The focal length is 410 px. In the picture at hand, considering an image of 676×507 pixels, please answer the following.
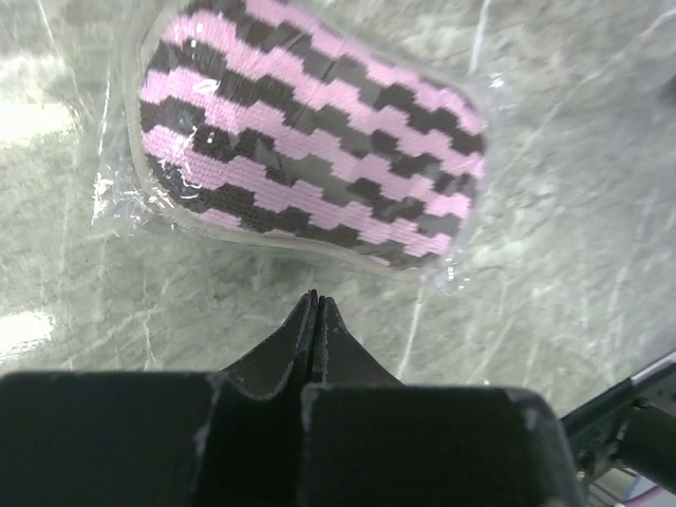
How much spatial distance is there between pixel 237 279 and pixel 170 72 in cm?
10.5

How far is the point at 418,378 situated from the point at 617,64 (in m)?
0.275

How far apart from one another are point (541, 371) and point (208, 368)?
268mm

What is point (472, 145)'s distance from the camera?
18.6 centimetres

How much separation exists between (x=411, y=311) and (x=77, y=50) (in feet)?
0.706

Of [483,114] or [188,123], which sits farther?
[483,114]

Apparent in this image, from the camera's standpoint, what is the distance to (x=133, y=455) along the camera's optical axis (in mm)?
30

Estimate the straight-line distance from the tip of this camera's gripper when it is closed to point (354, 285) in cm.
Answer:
9.2

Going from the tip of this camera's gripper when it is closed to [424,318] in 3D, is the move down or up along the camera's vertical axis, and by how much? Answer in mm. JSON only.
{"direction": "down", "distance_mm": 23}

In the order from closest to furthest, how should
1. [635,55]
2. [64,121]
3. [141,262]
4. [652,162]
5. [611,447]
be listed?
[64,121], [141,262], [635,55], [652,162], [611,447]

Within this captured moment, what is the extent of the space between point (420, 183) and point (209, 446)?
158mm

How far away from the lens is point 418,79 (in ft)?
0.561

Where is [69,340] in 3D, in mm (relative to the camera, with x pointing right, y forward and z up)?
(-118, 180, -37)

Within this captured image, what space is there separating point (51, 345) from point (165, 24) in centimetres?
14.1

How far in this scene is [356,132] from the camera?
16.0 cm

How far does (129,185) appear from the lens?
0.179 m

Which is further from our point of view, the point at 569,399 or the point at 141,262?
the point at 569,399

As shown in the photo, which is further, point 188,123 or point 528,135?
point 528,135

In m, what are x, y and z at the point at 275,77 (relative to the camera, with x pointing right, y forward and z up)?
(-0.021, 0.142, 0.062)

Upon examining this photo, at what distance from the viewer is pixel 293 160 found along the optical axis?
15.0 centimetres

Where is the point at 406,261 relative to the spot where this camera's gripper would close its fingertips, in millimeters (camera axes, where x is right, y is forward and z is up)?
(38, 40, 15)

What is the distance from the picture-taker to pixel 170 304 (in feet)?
0.645

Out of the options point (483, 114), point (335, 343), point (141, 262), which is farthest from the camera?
point (483, 114)

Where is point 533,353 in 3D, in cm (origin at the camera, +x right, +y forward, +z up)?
(15.7, 32.8, -7.7)

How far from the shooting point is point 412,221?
18.1 cm

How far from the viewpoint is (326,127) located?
15.4cm

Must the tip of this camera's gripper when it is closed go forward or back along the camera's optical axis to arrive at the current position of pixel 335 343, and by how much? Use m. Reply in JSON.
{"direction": "back", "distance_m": 0.052}
